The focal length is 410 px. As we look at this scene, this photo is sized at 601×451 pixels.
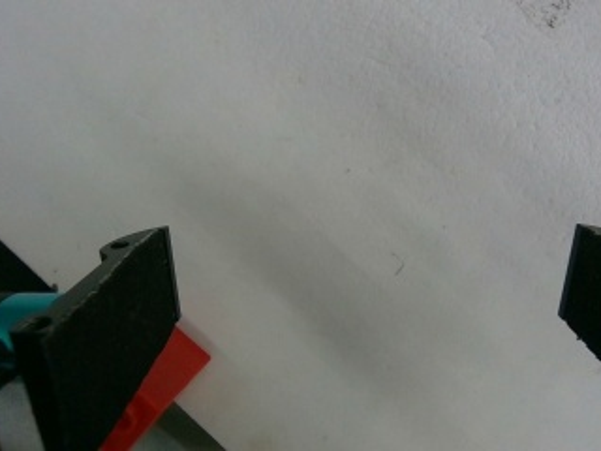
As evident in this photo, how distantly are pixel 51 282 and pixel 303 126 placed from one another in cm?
11.6

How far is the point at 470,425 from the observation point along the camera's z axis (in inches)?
5.80

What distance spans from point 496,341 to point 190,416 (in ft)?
0.393

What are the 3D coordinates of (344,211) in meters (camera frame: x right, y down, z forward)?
(0.017, -0.005, 0.151)

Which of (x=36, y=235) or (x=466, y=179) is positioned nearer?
(x=466, y=179)

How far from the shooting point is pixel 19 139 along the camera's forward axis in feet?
0.546

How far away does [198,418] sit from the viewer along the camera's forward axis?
16.0 cm

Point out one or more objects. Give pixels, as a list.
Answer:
- red block [153,395]

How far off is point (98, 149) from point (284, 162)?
2.87 inches

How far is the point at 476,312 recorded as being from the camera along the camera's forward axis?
0.146 meters

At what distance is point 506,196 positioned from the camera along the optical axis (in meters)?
0.144

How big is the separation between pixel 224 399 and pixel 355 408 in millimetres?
50

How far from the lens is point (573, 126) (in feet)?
0.461

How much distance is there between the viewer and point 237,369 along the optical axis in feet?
0.516

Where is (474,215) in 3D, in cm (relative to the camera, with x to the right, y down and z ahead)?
(6.4, -0.4, 14.6)

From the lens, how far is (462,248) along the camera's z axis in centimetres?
14.7
